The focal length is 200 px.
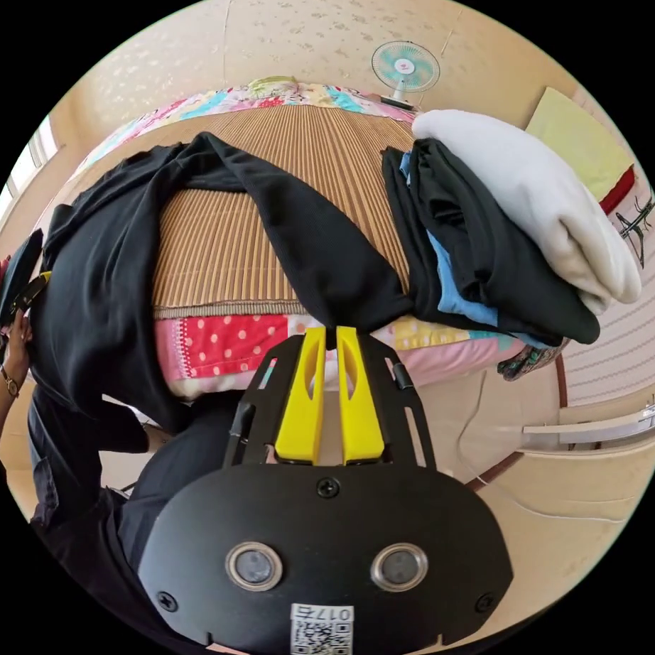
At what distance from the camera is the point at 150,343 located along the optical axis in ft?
0.56

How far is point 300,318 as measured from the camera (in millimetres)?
207

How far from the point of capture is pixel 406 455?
2.13 inches

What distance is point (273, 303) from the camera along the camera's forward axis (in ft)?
0.67

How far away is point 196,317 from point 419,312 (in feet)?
0.82

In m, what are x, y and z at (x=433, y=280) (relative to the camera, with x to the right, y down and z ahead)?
(0.125, -0.057, 0.212)

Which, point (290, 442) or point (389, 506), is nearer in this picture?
point (389, 506)

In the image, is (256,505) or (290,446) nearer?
(256,505)

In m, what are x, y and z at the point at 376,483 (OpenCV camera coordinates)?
(0.013, 0.042, 0.042)

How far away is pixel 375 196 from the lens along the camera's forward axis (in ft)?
0.99

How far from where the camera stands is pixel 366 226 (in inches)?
10.68

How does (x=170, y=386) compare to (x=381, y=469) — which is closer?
(x=381, y=469)

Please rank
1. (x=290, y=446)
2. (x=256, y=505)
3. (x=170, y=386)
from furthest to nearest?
(x=170, y=386), (x=290, y=446), (x=256, y=505)

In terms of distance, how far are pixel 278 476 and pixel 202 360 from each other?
0.615 ft

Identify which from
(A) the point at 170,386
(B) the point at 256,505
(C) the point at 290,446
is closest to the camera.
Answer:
(B) the point at 256,505

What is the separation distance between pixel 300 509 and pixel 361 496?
16 millimetres

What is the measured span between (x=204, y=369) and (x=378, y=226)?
0.985 ft

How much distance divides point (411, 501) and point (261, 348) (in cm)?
18.9

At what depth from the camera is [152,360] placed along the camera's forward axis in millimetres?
170

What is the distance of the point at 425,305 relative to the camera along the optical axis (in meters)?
0.21

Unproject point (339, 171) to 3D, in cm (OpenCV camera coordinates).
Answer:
(2.3, -29.6, 31.0)

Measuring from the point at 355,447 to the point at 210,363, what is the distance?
187mm

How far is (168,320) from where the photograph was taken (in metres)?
0.19
